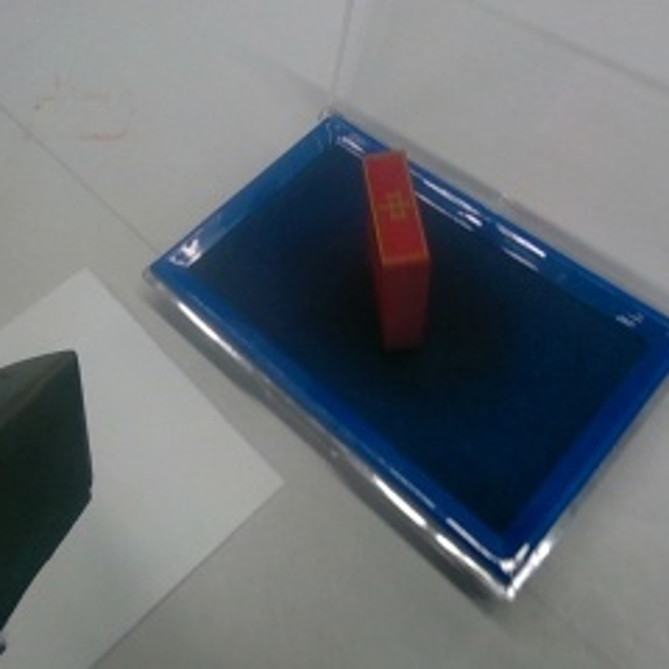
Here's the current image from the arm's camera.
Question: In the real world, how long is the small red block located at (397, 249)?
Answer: 5.0 centimetres.

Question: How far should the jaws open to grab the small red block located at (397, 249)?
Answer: 1.2 centimetres.

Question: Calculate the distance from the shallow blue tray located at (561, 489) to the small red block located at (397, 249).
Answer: 7.1 centimetres.

